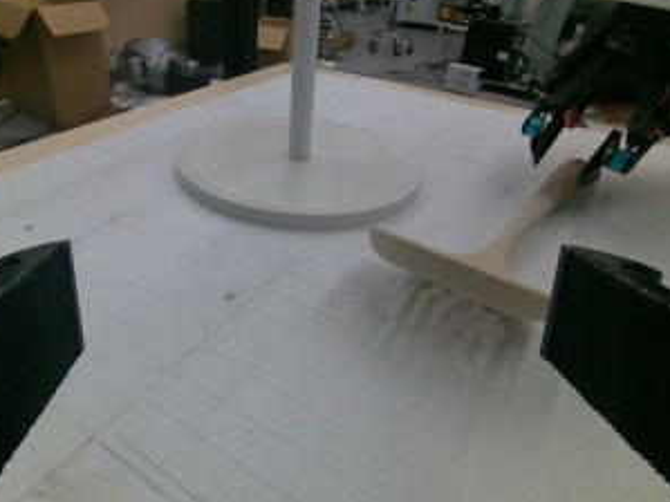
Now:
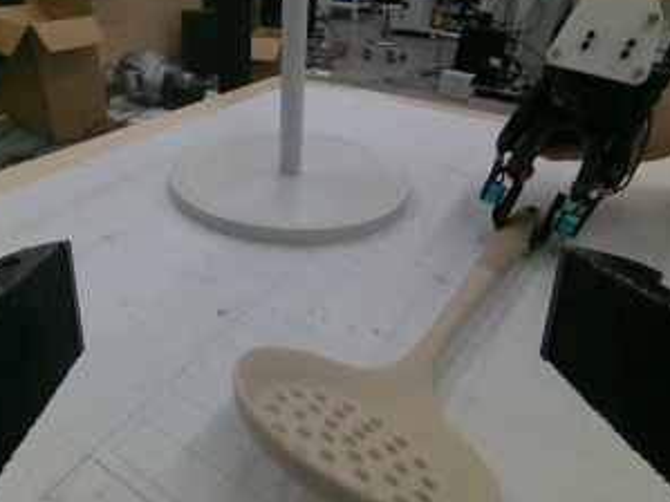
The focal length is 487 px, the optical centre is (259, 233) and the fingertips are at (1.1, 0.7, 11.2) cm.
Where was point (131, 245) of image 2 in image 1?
[136, 227]
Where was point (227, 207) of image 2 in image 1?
[234, 190]
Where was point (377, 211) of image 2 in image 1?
[388, 198]
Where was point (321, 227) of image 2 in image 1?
[330, 213]
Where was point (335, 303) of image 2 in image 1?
[344, 289]
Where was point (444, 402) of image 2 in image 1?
[456, 390]
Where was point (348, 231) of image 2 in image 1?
[358, 218]
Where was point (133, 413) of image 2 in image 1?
[138, 395]
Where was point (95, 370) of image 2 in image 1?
[99, 352]
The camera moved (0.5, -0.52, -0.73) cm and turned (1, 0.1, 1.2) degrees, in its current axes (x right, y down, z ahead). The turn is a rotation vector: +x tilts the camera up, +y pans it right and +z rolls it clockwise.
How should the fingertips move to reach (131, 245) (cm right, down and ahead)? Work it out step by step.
Same point in image 1: (136, 227)
Lens distortion: small
Corrected for the turn = (136, 227) rotated by (-1, -0.1, -1.2) degrees = (135, 238)
Parallax in y = 238 - 245 = -7 px, too small to triangulate
Depth by eye ≈ 34.3 cm
Right of the camera = (x - centre x) * depth / focal length = (131 - 259) * 34.3 / 487 = -9.0 cm
Down from the camera = (y - centre y) * depth / focal length = (245 - 233) * 34.3 / 487 = 0.8 cm
From the fingertips = (right, down, depth) - fingertips = (-9.0, 0.8, 34.3) - (1.1, 0.7, 11.2) = (-10.1, 0.1, 23.1) cm
Would closing now pinch that exact spot? no
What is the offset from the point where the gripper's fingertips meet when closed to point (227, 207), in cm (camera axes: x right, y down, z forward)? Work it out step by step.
Same point in image 1: (234, 190)
Lens distortion: small
Corrected for the turn = (234, 190) rotated by (-1, -0.1, -1.2) degrees = (232, 199)
Parallax in y = 199 - 207 = -8 px, too small to triangulate
Depth by eye ≈ 37.0 cm
Right of the camera = (x - centre x) * depth / focal length = (227 - 259) * 37.0 / 487 = -2.4 cm
Down from the camera = (y - centre y) * depth / focal length = (207 - 233) * 37.0 / 487 = -2.0 cm
From the fingertips = (right, down, depth) - fingertips = (-2.4, -2.0, 37.0) - (1.1, 0.7, 11.2) = (-3.5, -2.7, 25.8) cm
Would closing now pinch that exact spot? no
